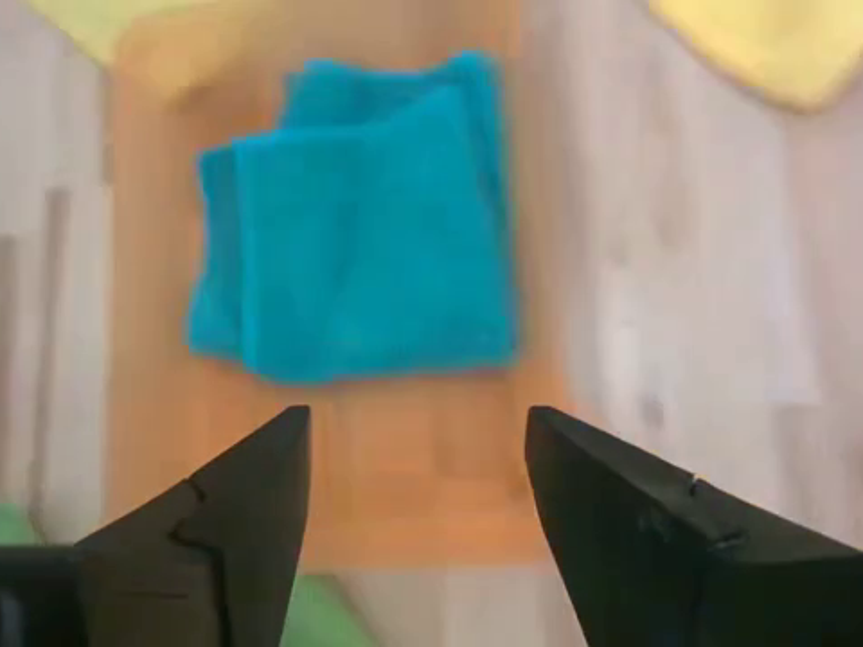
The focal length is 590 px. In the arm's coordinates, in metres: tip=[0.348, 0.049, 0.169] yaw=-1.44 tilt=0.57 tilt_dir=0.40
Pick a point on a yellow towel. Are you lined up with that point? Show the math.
Yellow towel: at (795, 45)
Going straight down, the gripper lands at: (447, 432)
Error right in the image ≈ 0.170 m
Error up in the image ≈ 0.183 m
Image right, in the arm's axes = (cos(yaw), sin(yaw)) = (cos(-1.44), sin(-1.44)) = (0.130, -0.991)
Image up, in the arm's axes = (-sin(yaw), cos(yaw)) = (0.991, 0.130)
Move = error right · image right + error up · image up = 0.170 · (0.130, -0.991) + 0.183 · (0.991, 0.130) = (0.203, -0.145) m
Target = tip + move = (0.348, 0.049) + (0.203, -0.145) = (0.551, -0.096) m
Length of the move = √(0.203² + (-0.145)²) = 0.249 m
Lined up (within 0.02 m)? 0.249 ≥ 0.02, so no
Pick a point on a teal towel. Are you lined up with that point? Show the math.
Teal towel: at (355, 286)
Going straight down, the gripper lands at: (447, 432)
Error right in the image ≈ -0.043 m
Error up in the image ≈ 0.069 m
Image right, in the arm's axes = (cos(yaw), sin(yaw)) = (cos(-1.44), sin(-1.44)) = (0.130, -0.991)
Image up, in the arm's axes = (-sin(yaw), cos(yaw)) = (0.991, 0.130)
Move = error right · image right + error up · image up = -0.043 · (0.130, -0.991) + 0.069 · (0.991, 0.130) = (0.063, 0.052) m
Target = tip + move = (0.348, 0.049) + (0.063, 0.052) = (0.411, 0.101) m
Length of the move = √(0.063² + 0.052²) = 0.082 m
Lined up (within 0.02 m)? 0.082 ≥ 0.02, so no
